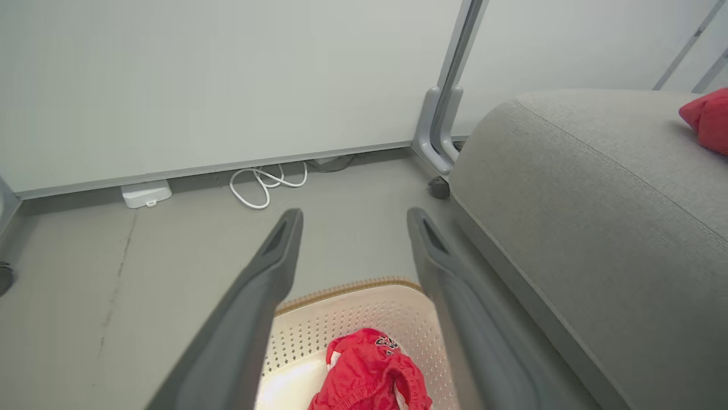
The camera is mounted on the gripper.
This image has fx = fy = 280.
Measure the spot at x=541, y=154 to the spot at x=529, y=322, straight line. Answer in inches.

About 12.9 inches.

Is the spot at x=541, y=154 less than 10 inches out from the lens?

No.

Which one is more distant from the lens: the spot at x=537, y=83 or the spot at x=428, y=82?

The spot at x=537, y=83.

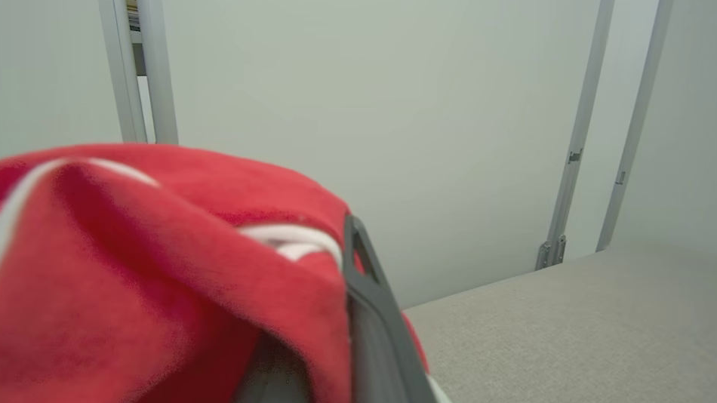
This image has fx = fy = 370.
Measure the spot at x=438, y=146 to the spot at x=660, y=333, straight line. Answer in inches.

About 20.1 inches.

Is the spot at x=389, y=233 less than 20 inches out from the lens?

No.

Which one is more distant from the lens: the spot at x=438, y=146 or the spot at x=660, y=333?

The spot at x=438, y=146.

